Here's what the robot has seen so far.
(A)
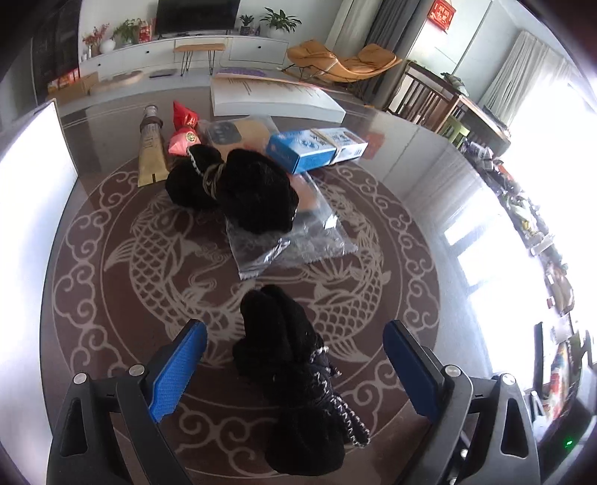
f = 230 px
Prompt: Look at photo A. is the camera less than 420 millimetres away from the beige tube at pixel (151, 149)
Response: yes

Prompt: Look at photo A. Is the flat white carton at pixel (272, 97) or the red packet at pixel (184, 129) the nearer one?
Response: the red packet

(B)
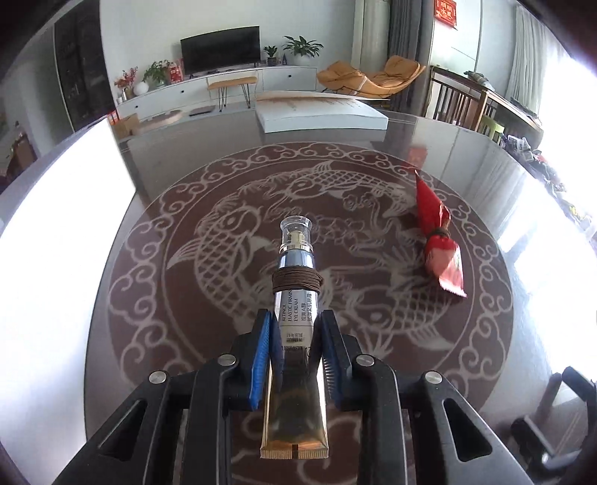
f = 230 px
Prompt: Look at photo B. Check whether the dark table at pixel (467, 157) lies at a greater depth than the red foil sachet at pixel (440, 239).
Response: yes

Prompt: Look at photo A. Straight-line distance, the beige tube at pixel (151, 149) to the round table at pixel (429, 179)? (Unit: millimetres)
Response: 399 millimetres

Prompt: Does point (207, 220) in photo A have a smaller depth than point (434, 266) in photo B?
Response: no

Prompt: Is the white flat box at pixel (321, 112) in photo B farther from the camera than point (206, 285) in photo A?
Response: yes

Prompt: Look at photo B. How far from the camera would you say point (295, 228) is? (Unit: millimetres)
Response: 147 millimetres

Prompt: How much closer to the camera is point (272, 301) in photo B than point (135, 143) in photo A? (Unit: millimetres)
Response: 63 millimetres

